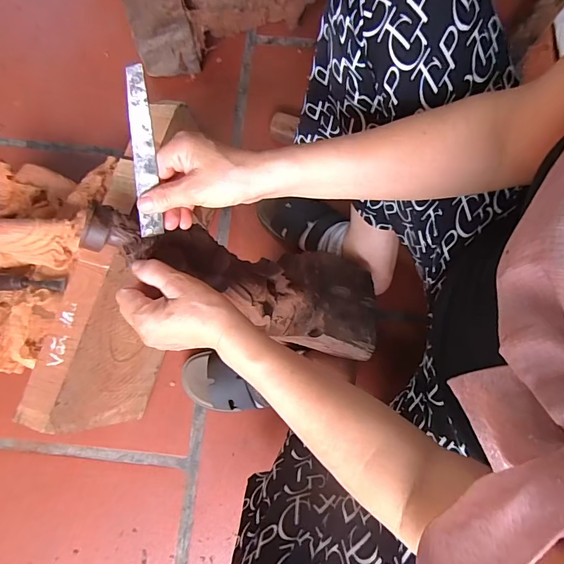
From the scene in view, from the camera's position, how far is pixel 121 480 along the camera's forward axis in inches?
23.53

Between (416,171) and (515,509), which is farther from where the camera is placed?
(416,171)

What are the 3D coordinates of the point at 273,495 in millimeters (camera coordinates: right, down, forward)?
(-9, 234, 425)

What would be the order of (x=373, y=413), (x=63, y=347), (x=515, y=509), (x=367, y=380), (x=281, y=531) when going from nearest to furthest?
1. (x=515, y=509)
2. (x=373, y=413)
3. (x=281, y=531)
4. (x=63, y=347)
5. (x=367, y=380)

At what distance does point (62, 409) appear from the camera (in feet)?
1.355

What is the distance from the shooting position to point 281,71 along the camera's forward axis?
0.734m

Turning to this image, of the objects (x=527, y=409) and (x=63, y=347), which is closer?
(x=527, y=409)

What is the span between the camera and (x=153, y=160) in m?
0.339

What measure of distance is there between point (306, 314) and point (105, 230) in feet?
0.786

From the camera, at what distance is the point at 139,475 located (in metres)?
0.599

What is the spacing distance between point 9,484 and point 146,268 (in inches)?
19.38

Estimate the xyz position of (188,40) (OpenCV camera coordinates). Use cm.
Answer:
(-15.9, -41.1, 66.8)

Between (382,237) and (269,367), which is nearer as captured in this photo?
(269,367)

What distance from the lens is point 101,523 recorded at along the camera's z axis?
587 millimetres

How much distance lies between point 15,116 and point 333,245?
64.8cm

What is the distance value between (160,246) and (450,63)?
0.318 metres

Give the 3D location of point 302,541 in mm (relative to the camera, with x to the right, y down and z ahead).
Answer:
(19, 238, 354)

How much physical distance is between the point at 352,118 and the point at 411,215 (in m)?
0.122

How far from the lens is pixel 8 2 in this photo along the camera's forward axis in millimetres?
790

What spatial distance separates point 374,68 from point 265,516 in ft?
1.501

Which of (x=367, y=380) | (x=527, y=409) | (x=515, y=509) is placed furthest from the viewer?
(x=367, y=380)

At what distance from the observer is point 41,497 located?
0.594 meters

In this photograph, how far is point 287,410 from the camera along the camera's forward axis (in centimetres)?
32.5
